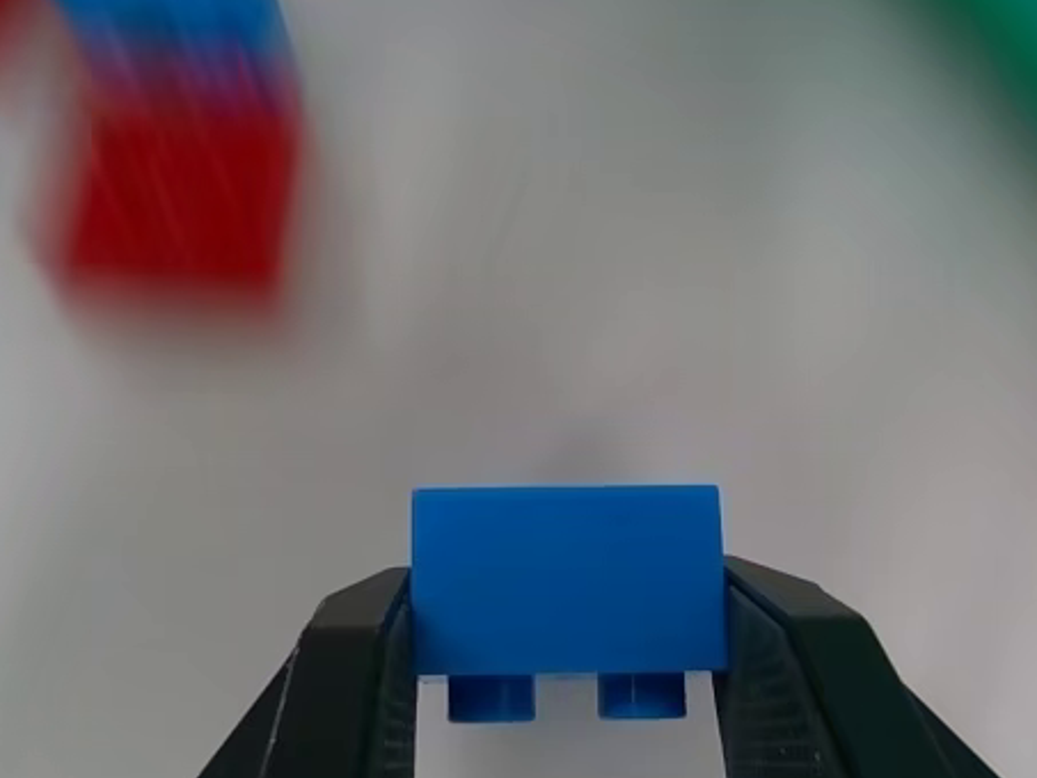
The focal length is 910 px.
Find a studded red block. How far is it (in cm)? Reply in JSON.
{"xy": [181, 193], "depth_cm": 12.4}
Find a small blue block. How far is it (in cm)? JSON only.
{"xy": [651, 696], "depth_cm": 9.1}
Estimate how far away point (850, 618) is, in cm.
7.6
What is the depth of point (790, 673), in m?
0.073
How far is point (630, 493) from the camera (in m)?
0.093
